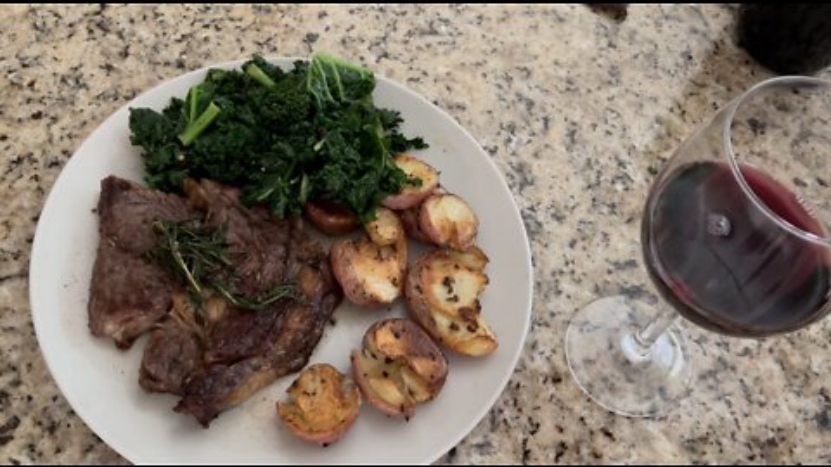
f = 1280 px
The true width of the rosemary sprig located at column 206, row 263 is 3.5 cm.
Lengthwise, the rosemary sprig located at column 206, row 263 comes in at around 8.7 cm.
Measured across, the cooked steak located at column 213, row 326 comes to 12.7 cm.
